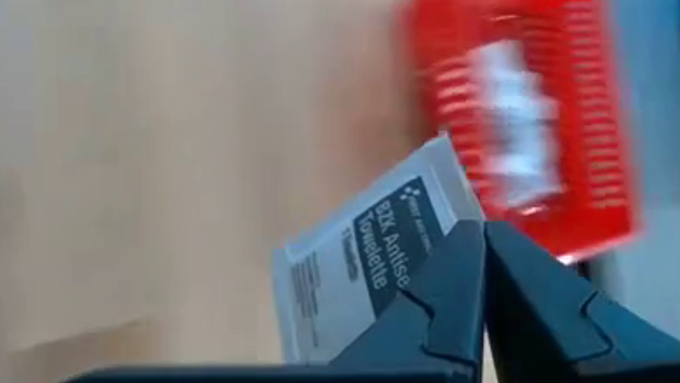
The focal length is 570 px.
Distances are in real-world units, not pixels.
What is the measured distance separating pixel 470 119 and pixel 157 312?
146mm

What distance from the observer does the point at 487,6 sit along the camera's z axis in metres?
0.285

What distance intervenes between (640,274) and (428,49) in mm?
1931

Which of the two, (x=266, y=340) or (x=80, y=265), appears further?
(x=266, y=340)

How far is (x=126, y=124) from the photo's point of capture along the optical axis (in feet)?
0.678

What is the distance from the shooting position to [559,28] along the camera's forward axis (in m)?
0.295

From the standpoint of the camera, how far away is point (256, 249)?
23.3cm

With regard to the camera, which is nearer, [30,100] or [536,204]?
[30,100]

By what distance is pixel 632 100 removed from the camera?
188.9 centimetres

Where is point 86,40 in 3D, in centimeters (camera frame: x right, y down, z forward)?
(-8.2, -5.0, 19.8)

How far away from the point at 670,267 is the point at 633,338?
2268 millimetres

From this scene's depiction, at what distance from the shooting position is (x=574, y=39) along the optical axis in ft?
0.947

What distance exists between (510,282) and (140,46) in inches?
6.70

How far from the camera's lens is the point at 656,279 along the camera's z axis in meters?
1.912

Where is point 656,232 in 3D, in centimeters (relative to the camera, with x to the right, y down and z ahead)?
(115.5, 15.6, 192.2)

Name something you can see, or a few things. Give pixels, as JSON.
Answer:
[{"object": "packet", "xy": [364, 258]}]

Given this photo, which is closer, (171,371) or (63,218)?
(171,371)

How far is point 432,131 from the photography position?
10.38 inches
